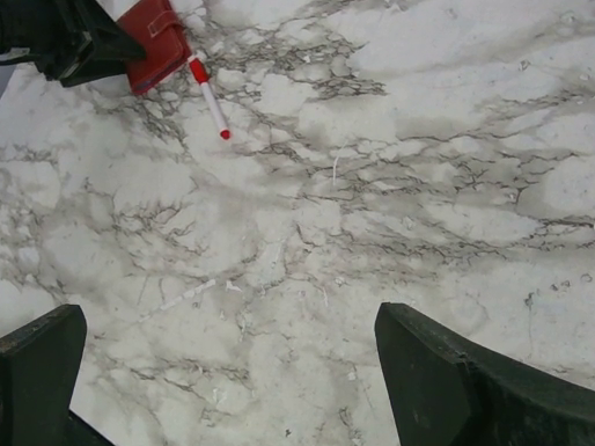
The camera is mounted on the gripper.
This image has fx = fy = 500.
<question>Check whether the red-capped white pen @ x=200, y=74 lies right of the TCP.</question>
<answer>No.</answer>
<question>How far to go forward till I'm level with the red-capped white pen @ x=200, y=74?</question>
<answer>Around 38.7 centimeters.</answer>
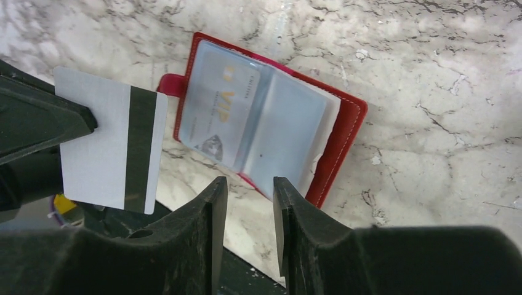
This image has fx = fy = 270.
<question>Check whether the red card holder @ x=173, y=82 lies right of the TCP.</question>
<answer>No.</answer>
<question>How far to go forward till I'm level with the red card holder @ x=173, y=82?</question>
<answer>Around 11.4 centimeters.</answer>
